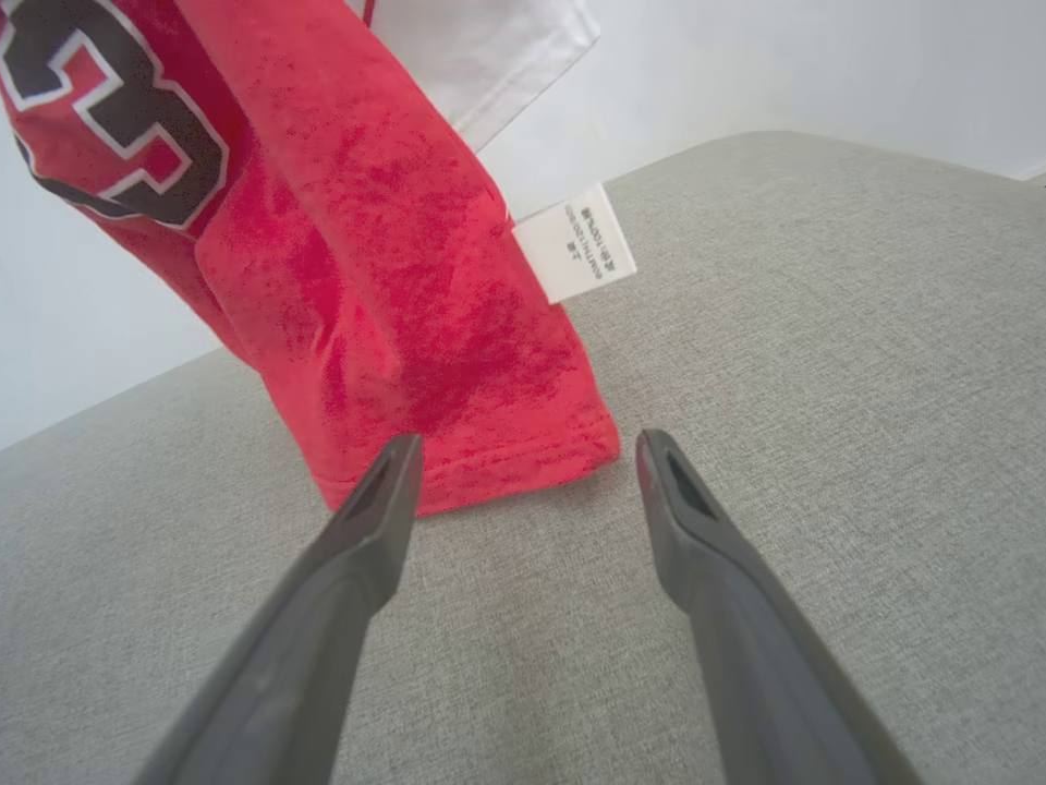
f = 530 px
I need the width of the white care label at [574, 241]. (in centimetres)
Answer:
2.9 centimetres
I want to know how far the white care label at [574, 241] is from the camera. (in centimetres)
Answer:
15.2 centimetres from the camera.
